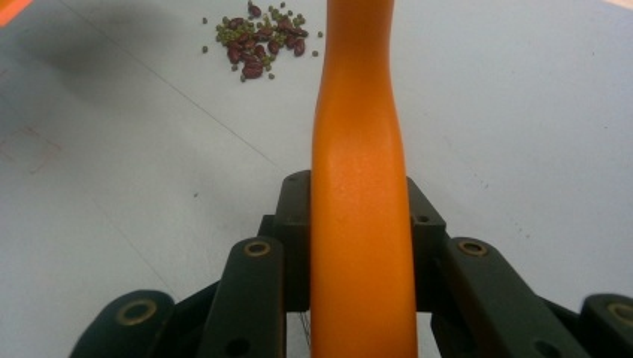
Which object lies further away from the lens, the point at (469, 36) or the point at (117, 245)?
the point at (469, 36)
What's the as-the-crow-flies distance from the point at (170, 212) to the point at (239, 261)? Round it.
15 cm
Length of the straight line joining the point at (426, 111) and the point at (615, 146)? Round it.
12 cm
